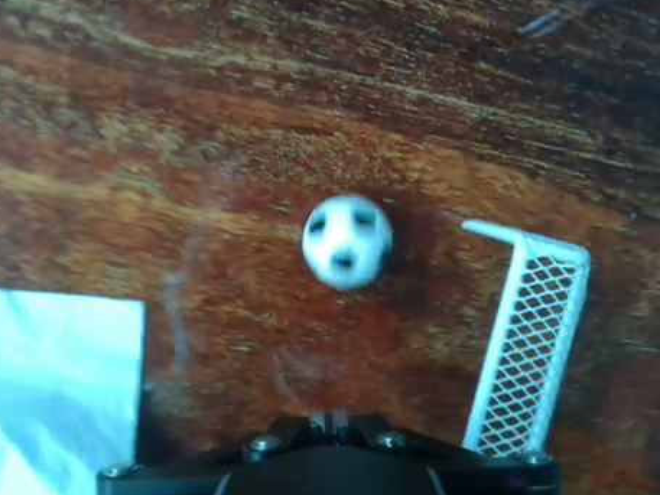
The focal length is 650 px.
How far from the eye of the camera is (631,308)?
29.8cm

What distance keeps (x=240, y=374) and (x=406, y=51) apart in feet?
0.501

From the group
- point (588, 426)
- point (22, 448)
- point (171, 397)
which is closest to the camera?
point (22, 448)

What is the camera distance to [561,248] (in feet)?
0.742

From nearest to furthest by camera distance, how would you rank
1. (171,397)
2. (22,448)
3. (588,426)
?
(22,448) → (171,397) → (588,426)

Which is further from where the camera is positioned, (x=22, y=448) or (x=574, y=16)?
(x=574, y=16)

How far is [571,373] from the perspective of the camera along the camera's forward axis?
0.977 ft

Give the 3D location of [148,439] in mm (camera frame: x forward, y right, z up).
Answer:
(277, -76, -81)

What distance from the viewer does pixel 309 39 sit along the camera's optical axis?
264 mm

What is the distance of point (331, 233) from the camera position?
24.3 centimetres

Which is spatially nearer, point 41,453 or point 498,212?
point 41,453

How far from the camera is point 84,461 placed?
0.833ft

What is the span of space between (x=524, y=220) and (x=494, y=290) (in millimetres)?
34

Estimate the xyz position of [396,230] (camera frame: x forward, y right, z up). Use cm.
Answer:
(27.9, 2.9, 0.7)

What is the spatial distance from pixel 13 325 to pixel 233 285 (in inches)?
3.42

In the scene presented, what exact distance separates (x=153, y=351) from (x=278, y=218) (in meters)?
0.075

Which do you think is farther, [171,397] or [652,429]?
[652,429]

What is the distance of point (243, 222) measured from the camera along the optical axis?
0.270 meters

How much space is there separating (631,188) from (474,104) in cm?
8.2

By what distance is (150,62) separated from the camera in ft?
0.845

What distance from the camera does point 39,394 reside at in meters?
0.260

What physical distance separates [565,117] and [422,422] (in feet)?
0.485

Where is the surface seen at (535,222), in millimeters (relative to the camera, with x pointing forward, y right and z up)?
(287, 91, 11)
